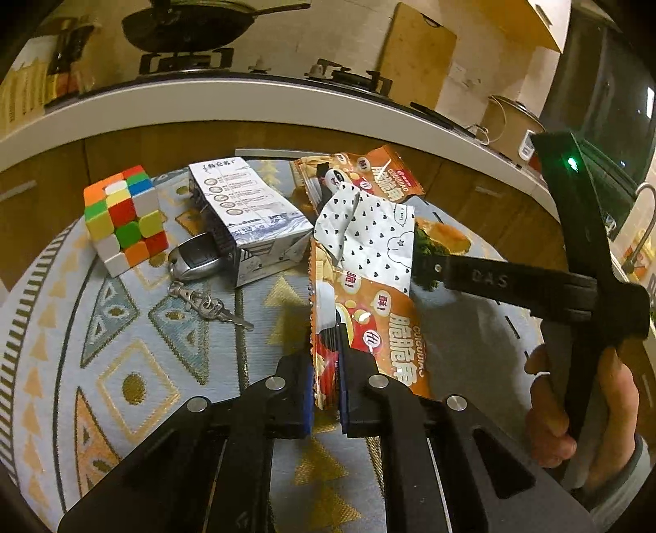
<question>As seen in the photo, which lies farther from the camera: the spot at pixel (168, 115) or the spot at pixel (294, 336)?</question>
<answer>spot at pixel (168, 115)</answer>
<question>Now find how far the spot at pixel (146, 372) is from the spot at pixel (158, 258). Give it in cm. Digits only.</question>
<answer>9</answer>
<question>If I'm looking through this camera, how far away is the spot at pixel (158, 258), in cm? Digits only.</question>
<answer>16</answer>
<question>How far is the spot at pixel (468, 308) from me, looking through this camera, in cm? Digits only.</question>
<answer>20</answer>
